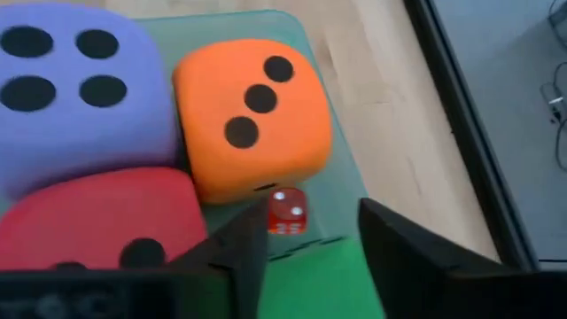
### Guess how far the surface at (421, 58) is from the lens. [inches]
Roughly 12.0 inches

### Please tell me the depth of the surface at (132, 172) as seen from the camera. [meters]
Roughly 0.122 meters

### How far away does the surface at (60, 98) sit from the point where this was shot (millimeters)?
Roughly 114 millimeters

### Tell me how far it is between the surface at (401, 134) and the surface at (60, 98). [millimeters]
Roughly 254 millimeters

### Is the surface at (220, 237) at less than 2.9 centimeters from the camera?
Nope

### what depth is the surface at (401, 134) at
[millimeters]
Roughly 269 millimeters

